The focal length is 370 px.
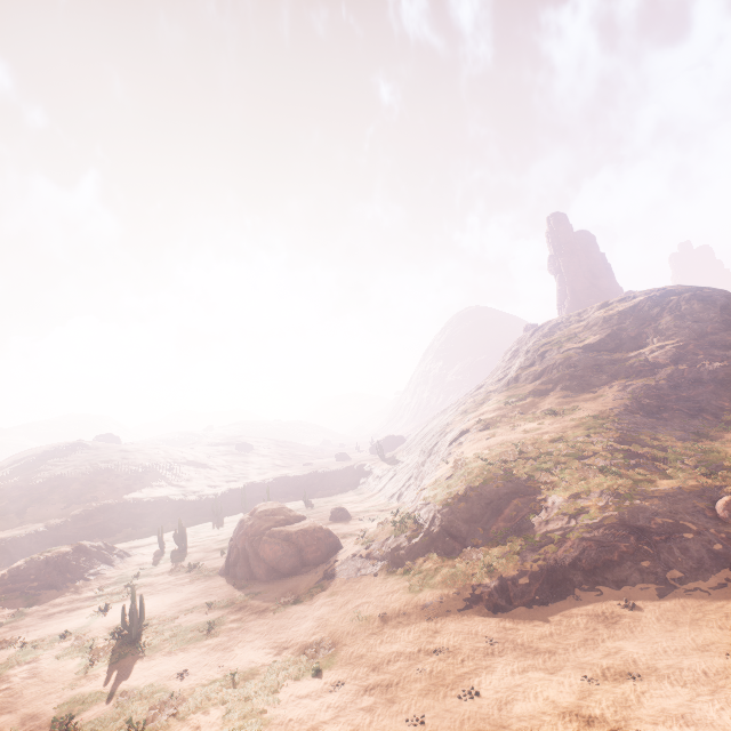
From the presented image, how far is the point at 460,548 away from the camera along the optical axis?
74.1 feet

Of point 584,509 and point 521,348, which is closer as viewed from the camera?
point 584,509

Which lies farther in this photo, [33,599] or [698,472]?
[33,599]

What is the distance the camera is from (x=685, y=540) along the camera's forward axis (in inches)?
734

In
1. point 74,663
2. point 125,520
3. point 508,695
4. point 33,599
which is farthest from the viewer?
point 125,520

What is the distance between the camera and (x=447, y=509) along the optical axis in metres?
25.5

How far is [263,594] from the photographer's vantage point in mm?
25766

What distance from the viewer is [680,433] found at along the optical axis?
99.5ft

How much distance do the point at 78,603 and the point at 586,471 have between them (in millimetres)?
41616

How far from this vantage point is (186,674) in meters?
17.5

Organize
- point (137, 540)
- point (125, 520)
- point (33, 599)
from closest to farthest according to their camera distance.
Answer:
1. point (33, 599)
2. point (137, 540)
3. point (125, 520)

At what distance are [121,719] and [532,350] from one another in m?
61.5

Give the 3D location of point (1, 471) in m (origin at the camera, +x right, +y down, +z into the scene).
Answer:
(-76.02, 22.08, 76.38)

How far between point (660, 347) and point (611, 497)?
30.9 m

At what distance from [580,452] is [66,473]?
87748 mm

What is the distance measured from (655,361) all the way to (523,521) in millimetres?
31387

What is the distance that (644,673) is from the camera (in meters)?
12.9

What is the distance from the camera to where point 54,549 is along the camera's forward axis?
3834cm

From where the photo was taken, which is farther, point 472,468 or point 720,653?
point 472,468

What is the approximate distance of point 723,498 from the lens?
791 inches

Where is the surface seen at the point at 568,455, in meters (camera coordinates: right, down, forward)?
(15.64, 6.91, 28.19)

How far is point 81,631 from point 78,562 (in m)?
16.2

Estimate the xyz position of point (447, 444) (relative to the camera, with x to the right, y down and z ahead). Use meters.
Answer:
(9.18, 8.93, 41.09)
